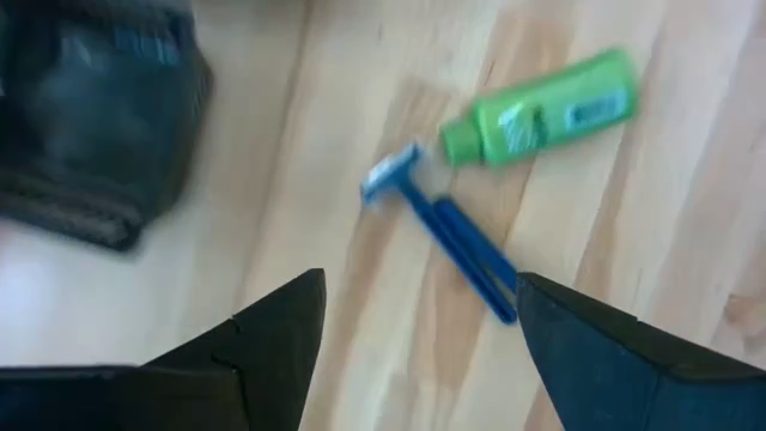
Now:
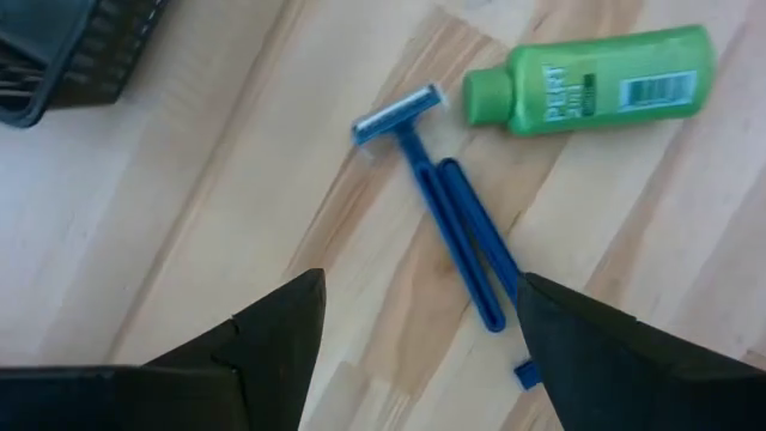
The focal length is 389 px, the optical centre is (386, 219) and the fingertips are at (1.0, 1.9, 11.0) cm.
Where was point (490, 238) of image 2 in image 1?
[489, 251]
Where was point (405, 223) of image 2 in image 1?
[418, 255]
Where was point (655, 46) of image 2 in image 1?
[585, 75]
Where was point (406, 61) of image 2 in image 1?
[390, 129]
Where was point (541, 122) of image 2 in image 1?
[507, 155]
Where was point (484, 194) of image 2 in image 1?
[476, 217]
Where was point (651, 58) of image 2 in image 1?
[583, 86]
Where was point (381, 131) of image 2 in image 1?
[383, 187]
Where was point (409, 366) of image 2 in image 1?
[447, 368]
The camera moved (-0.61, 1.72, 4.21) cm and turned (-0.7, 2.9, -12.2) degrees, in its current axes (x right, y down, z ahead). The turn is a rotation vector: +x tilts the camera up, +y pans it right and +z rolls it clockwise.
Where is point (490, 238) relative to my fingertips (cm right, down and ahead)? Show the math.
Match in image 1: (489, 251)
Lens distortion: small
With the camera's turn undone = (489, 251) rotated by (0.7, -2.9, 12.2) degrees = (460, 265)
Parallax in x = 460 - 490 = -30 px
Pixels from centre = 460 - 386 = 74 px
Depth = (focal length * move right - pixels from centre * move ahead) / parallax = (389 * (-0.61) - 74 * 4.21) / (-30) = (-237.29 - 311.54) / (-30) = -548.83 / (-30) = 18.3 cm
Right of the camera = (x - centre x) * depth / focal length = (490 - 386) * 18.3 / 389 = 4.9 cm
Down from the camera = (y - centre y) * depth / focal length = (238 - 219) * 18.3 / 389 = 0.9 cm
From the fingertips = (right, down, depth) - fingertips = (4.9, 0.9, 18.3) - (1.0, 1.9, 11.0) = (3.9, -1.0, 7.3) cm
Would the fingertips close on that exact spot? no
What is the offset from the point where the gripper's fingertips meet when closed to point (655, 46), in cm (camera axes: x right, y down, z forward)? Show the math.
Match in image 1: (585, 75)
Lens distortion: small
With the camera's turn undone = (585, 75) rotated by (0.7, -2.9, 12.2) degrees = (587, 116)
Parallax in y = 116 - 46 = 70 px
Pixels from centre = 116 - 219 = -103 px
Depth = (focal length * move down - pixels from centre * move ahead) / parallax = (389 * 1.72 - (-103) * 4.21) / 70 = (669.08 - (-433.63)) / 70 = 1102.71 / 70 = 15.8 cm
Right of the camera ~ 11.1 cm
Down from the camera ~ -7.1 cm
From the fingertips = (right, down, depth) - fingertips = (11.1, -7.1, 15.8) - (1.0, 1.9, 11.0) = (10.1, -9.0, 4.8) cm
Would the fingertips close on that exact spot? no
